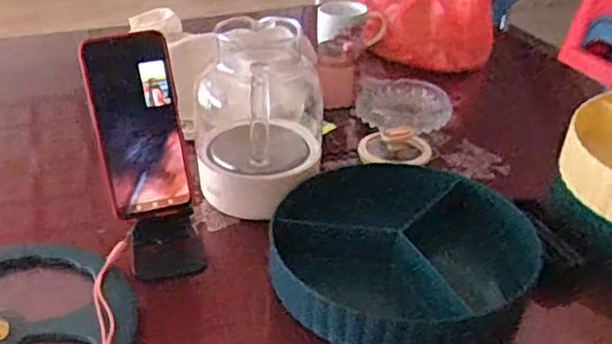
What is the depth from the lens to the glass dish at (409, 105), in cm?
87.0
